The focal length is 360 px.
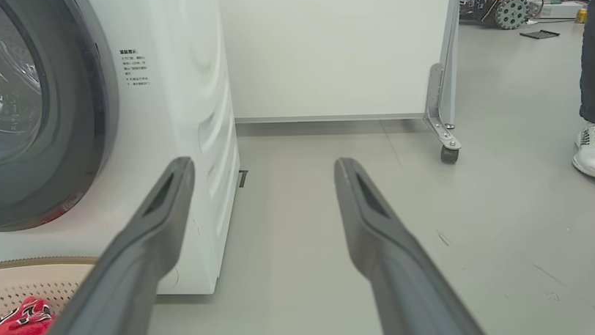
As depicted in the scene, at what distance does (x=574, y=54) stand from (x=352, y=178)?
89.37 inches

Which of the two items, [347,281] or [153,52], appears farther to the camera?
[347,281]

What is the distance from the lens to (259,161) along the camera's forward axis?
3.492ft

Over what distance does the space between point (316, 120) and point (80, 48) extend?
873 mm

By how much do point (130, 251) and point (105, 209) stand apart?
0.523 meters

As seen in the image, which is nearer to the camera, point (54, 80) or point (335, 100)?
point (54, 80)

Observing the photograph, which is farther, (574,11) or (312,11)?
(574,11)

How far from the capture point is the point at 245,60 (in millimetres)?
1039

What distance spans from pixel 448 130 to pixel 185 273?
932mm

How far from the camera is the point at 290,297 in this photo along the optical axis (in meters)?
0.676

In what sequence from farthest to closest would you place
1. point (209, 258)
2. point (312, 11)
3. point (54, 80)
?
point (312, 11)
point (209, 258)
point (54, 80)

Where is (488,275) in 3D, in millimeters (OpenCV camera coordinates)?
(342, 194, 718)

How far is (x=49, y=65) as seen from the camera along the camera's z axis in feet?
1.201

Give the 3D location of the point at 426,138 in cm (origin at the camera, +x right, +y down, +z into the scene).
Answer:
(38.6, -9.0, 115.8)

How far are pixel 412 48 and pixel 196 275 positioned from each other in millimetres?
838

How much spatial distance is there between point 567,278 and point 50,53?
34.97 inches

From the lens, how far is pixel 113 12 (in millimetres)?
364

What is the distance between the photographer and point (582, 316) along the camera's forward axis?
2.116 ft

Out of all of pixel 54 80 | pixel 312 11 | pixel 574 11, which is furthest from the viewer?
pixel 574 11

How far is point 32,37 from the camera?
348mm

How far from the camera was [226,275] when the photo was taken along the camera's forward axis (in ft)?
2.338

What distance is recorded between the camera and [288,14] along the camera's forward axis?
0.968 m

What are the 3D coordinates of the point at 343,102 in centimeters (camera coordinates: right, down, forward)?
(13.8, -20.2, 113.9)
